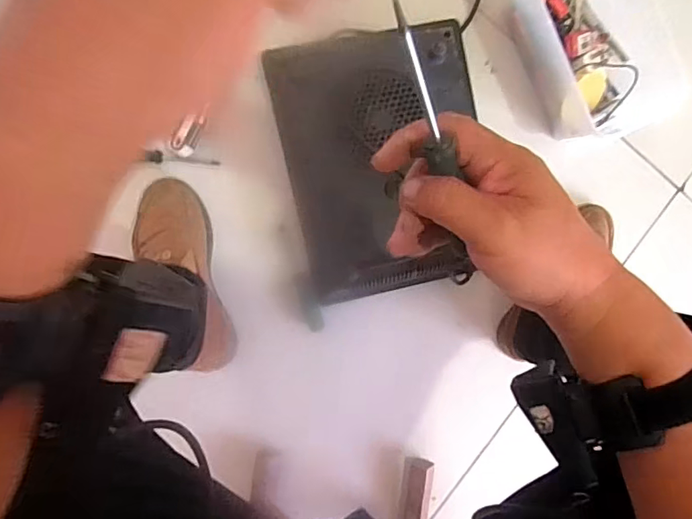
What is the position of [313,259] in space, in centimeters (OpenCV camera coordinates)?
(-4.2, 0.0, 71.0)

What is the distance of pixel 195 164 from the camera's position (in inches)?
27.96

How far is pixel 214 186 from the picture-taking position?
719 millimetres

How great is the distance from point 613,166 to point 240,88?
55.0cm

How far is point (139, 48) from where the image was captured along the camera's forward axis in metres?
0.16

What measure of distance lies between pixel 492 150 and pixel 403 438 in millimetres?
603

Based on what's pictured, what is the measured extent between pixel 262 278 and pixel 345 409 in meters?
0.23

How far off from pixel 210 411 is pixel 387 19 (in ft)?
1.96

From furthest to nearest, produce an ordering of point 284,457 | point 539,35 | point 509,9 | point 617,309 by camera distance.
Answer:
point 284,457, point 509,9, point 539,35, point 617,309

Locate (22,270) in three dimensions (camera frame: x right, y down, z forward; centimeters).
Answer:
(-10.2, 0.3, 17.6)

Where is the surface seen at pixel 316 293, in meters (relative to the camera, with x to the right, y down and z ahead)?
(-0.038, 0.047, 0.710)

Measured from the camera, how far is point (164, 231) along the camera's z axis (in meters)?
0.67

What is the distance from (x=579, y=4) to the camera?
664mm

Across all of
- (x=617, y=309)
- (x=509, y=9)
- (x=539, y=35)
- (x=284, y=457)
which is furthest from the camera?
(x=284, y=457)

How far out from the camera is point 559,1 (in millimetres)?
652

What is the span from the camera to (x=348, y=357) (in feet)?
2.54

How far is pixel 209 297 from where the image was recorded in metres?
0.67

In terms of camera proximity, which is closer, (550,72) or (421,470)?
(550,72)

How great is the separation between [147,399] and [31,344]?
536mm

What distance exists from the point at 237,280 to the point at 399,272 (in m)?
0.23

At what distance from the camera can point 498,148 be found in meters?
0.26

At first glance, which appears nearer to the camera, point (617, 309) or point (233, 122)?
point (617, 309)

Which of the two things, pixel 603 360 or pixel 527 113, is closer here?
pixel 603 360
